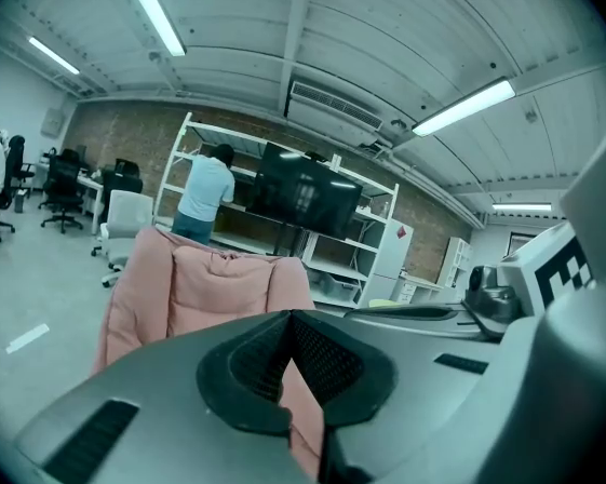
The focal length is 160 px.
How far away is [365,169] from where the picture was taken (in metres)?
2.641

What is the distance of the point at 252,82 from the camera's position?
5.445 ft

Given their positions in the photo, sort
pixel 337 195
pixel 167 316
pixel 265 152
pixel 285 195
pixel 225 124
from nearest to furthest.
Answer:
pixel 167 316
pixel 265 152
pixel 285 195
pixel 337 195
pixel 225 124

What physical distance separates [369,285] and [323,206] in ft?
4.450

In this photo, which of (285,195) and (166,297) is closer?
(166,297)

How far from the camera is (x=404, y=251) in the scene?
7.628 feet

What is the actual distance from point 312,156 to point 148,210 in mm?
1802

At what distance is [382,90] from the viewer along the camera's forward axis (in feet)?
4.643

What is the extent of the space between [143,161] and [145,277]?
9.800 ft

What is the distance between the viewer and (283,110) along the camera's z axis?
204.8 centimetres

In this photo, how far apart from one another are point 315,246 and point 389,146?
2027mm

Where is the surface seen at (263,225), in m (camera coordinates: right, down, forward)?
(-0.586, -0.244, 2.336)

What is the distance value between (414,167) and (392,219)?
48.71 inches

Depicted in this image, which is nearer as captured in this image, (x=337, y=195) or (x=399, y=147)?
(x=337, y=195)

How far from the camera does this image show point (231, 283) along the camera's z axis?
0.519 meters

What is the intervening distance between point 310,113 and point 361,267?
94.44 inches

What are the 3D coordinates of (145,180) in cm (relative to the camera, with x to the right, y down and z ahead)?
(-253.3, -95.6, 184.4)

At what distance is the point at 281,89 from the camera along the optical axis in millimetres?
1601

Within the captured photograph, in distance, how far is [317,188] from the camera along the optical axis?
1.671m

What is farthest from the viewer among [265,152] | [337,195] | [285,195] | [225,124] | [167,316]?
[225,124]

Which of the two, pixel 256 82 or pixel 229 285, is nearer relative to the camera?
pixel 229 285

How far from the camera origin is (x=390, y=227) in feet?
7.270

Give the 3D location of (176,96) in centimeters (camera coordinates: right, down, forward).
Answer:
(-211.0, -245.8, 167.5)
